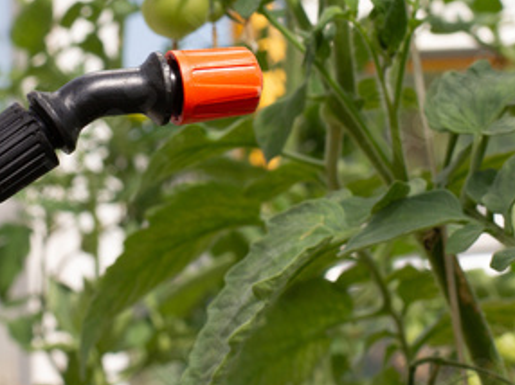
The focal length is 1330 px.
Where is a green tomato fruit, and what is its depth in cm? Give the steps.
Pixel: (177, 9)
Edges: (144, 17), (209, 0)
Size in pixels = sqrt((209 - 144)**2 + (17 - 0)**2) = 67 px
Physical size ~ 3.0 cm
Distance = focal length * physical size / size in pixels = 1330 * 3.0 / 67 = 59.6 cm
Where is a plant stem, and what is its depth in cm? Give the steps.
Pixel: (346, 108)
Edges: (265, 11), (393, 179)
Size in pixels = sqrt((393 - 265)**2 + (179 - 11)**2) = 211 px
Physical size ~ 9.3 cm
Distance = focal length * physical size / size in pixels = 1330 * 9.3 / 211 = 58.6 cm
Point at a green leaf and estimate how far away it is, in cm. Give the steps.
Pixel: (166, 249)
Edges: (81, 333), (236, 188)
Size in pixels = sqrt((236 - 81)**2 + (333 - 188)**2) = 212 px
Physical size ~ 10.2 cm
Distance = focal length * physical size / size in pixels = 1330 * 10.2 / 212 = 64.0 cm
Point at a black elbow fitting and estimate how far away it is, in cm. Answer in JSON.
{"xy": [87, 103], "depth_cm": 46.5}
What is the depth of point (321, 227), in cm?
52.4
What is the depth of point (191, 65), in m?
0.468
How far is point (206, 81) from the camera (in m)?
0.466
